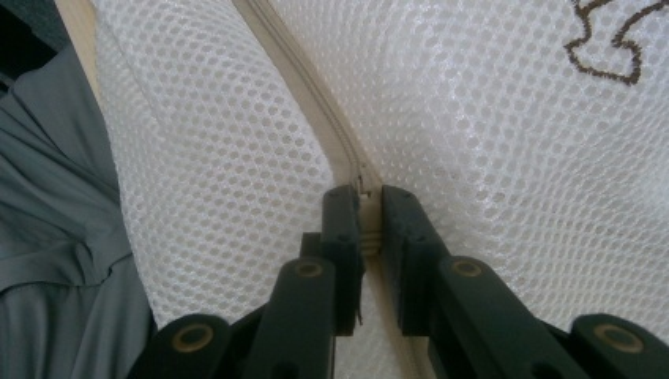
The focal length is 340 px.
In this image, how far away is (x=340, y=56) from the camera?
101mm

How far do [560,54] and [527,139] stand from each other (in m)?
0.026

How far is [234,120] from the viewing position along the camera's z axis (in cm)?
9.4

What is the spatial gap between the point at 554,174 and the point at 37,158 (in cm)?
28.9

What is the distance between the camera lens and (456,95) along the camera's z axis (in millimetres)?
103

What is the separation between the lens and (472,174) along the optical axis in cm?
10.4

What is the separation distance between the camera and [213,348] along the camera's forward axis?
5.3 cm

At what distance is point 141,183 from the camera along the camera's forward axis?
0.100 metres

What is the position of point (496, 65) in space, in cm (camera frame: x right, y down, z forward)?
(4.8, -3.7, 10.1)

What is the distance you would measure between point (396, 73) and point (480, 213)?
51 millimetres

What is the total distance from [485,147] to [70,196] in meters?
0.244

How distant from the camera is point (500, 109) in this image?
102 millimetres

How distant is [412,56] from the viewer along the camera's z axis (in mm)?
108

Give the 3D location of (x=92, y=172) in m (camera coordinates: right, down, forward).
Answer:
(-0.163, -0.011, 0.230)

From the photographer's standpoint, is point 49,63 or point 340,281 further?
point 49,63

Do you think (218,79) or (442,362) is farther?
(218,79)

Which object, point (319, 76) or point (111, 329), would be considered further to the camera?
point (111, 329)

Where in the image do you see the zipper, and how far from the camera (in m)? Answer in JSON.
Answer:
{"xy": [316, 103], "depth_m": 0.099}
